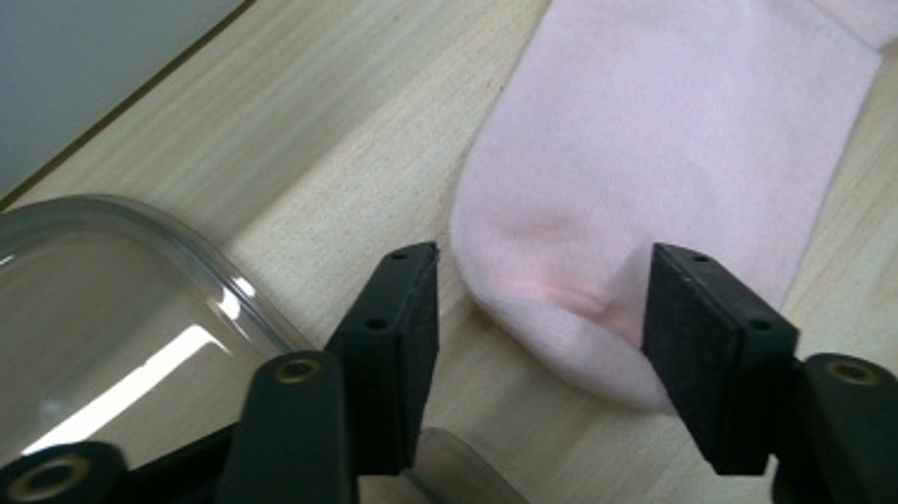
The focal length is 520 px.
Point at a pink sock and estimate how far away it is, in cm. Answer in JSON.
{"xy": [666, 130], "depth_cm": 13.0}
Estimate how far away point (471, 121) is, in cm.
12.8
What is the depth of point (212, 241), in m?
0.12
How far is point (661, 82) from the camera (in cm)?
13.3
